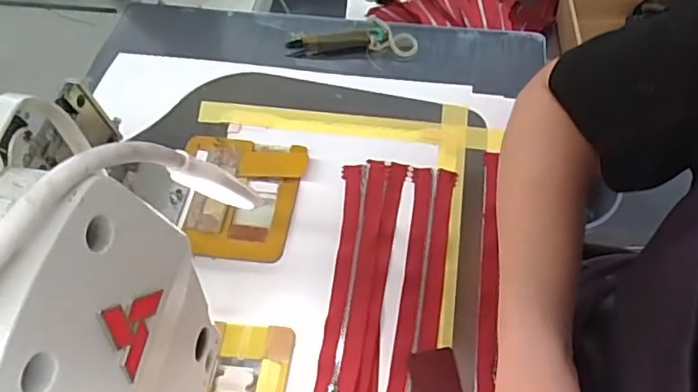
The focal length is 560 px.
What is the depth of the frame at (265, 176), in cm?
48.9
